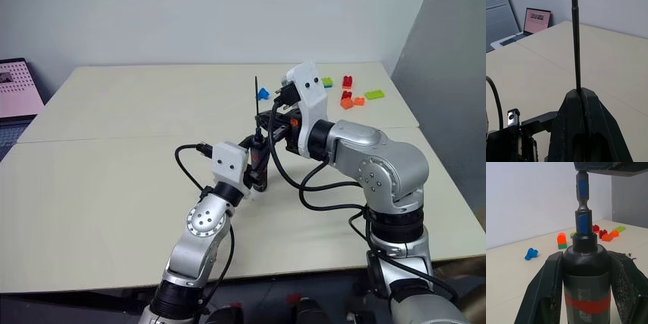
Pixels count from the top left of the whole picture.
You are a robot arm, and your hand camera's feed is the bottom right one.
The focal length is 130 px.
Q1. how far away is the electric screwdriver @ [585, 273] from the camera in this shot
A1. It's roughly 78mm from the lens.

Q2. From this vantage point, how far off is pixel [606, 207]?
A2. 799mm from the camera.

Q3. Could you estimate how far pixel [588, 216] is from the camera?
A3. 81mm from the camera.

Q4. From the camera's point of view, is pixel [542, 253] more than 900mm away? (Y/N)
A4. N

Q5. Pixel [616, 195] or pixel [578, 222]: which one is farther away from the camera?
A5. That's pixel [616, 195].

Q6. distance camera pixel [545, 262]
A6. Close to 80mm.

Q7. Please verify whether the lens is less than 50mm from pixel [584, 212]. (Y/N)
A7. N

